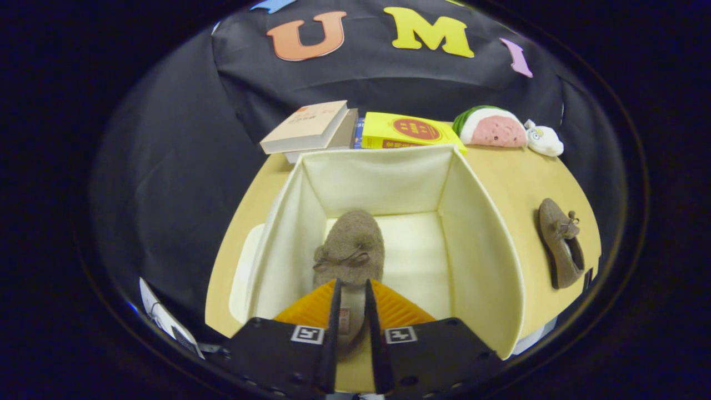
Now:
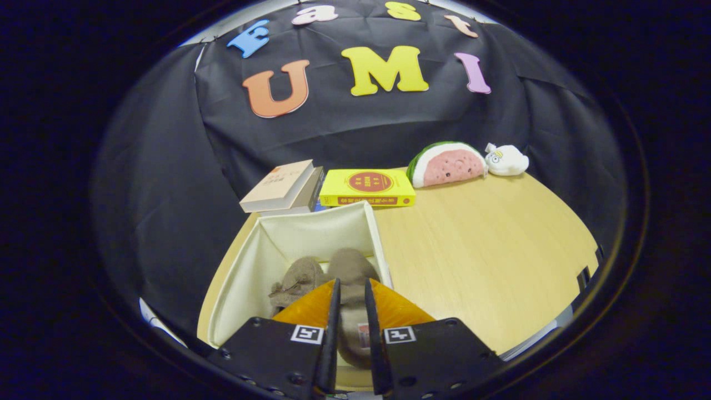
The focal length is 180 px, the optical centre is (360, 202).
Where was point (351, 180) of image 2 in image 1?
[396, 124]
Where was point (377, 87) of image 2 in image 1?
[421, 44]
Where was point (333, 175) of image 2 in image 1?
[373, 117]
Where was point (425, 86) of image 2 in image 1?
[471, 54]
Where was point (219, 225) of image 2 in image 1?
[229, 176]
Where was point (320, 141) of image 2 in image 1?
[353, 86]
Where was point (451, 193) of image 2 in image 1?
[495, 157]
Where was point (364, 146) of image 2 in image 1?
[402, 96]
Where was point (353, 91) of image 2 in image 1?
[395, 43]
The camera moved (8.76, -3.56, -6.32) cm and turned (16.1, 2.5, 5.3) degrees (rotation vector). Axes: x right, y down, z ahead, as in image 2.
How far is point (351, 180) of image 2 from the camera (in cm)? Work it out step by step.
Match in image 1: (396, 124)
Lens distortion: too large to triangulate
Depth ≈ 53.6 cm
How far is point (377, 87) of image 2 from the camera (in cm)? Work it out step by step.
Match in image 1: (421, 44)
Lens distortion: too large to triangulate
Depth ≈ 62.5 cm
